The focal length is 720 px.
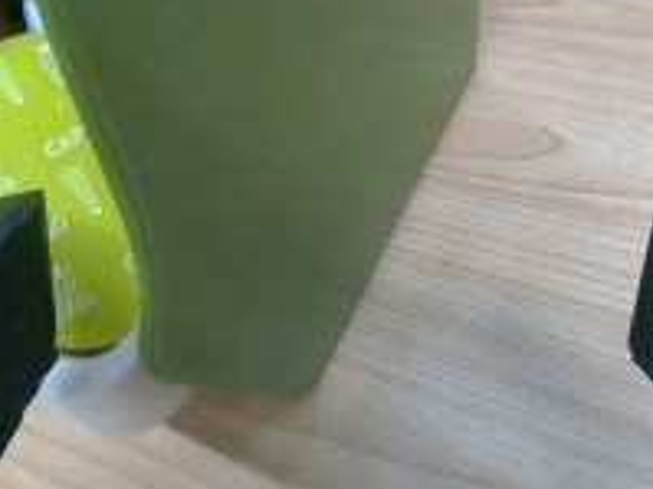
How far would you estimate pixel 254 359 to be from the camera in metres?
0.132

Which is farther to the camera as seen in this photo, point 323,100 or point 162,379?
point 323,100

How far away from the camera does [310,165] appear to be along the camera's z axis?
0.132 meters

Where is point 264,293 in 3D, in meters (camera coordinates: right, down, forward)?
(-0.011, 0.009, 0.129)

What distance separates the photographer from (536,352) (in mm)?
165

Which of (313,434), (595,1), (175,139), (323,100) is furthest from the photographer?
(595,1)

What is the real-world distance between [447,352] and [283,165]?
6.8cm

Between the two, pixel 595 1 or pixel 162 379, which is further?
pixel 595 1

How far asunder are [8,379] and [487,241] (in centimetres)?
13.3

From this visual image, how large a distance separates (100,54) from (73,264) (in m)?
0.035

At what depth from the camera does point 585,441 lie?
15.2cm

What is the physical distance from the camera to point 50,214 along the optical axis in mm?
101

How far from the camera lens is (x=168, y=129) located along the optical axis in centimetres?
9.0

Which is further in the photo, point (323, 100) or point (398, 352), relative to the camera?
point (398, 352)

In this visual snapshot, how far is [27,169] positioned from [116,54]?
0.104 feet

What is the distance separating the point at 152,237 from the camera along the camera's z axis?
0.304 feet

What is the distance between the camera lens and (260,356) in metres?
0.134

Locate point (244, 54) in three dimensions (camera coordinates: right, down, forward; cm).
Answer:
(-1.2, -2.8, 10.1)

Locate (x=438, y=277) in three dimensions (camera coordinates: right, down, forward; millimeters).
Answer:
(27, 8, 179)

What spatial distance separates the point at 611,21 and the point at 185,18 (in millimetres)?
182

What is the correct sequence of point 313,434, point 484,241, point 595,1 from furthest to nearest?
point 595,1
point 484,241
point 313,434

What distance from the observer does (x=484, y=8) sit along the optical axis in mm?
240
